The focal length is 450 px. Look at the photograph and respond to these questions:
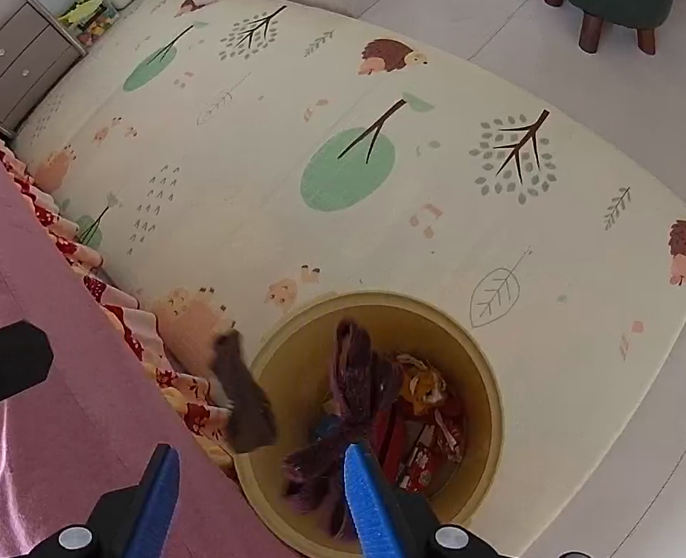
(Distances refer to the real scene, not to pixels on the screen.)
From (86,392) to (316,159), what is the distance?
656 millimetres

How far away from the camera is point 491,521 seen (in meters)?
0.587

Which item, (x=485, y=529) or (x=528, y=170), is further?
(x=528, y=170)

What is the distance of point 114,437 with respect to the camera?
0.325 metres

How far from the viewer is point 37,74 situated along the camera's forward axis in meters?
1.200

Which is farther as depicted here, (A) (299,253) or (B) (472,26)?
(B) (472,26)

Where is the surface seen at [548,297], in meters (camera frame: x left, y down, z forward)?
(-0.345, 0.021, 0.692)

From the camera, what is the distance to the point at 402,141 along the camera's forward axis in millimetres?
852

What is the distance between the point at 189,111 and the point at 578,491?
1.141 m

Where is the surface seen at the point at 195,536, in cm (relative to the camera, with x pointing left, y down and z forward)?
(10.8, 19.7, 28.8)

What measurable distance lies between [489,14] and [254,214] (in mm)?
800

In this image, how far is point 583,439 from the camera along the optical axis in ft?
1.970

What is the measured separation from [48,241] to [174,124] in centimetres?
53.5

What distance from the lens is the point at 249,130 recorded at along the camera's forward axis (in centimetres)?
94.8

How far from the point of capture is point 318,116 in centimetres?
92.1

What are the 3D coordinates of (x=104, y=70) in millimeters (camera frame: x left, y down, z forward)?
(744, -729, 1223)

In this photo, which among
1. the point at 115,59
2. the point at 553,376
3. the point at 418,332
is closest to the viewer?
the point at 418,332

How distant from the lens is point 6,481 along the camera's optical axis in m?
0.213

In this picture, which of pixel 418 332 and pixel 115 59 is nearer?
pixel 418 332

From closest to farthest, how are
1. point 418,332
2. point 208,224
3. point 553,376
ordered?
point 418,332 → point 553,376 → point 208,224

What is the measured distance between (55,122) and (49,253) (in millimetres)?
925

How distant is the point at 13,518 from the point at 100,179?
3.256 ft

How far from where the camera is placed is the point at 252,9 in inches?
44.80
